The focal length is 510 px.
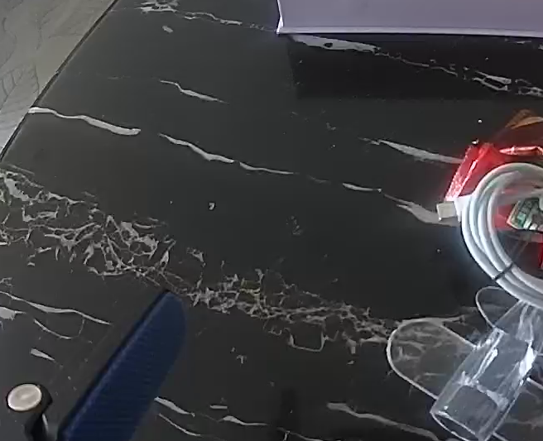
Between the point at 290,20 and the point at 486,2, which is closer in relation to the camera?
the point at 486,2

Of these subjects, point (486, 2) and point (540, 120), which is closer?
point (540, 120)

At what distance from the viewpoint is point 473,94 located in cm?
22.8

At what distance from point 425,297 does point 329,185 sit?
0.212 ft

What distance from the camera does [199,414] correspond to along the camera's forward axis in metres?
0.187

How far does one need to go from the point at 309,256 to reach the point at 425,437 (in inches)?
3.35

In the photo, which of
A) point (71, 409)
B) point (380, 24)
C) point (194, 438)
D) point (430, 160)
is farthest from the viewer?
point (380, 24)

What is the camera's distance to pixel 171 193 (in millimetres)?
234

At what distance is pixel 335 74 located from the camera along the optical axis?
0.816 ft

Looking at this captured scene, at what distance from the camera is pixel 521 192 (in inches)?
6.86

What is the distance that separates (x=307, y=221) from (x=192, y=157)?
2.61 inches

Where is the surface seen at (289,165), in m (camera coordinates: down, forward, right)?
(-0.025, 0.229, 0.008)

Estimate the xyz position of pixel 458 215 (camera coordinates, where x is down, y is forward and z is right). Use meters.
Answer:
(-0.001, 0.182, 0.070)

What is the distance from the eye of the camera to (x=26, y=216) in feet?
0.808

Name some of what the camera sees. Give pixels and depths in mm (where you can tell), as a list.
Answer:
- clear plastic stand (486,375)
- black marble counter (214,202): 228 mm
- coiled white cable (537,242)

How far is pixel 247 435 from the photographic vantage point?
18.0 centimetres

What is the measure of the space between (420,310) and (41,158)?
0.209 m

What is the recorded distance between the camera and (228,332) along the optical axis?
0.656 ft
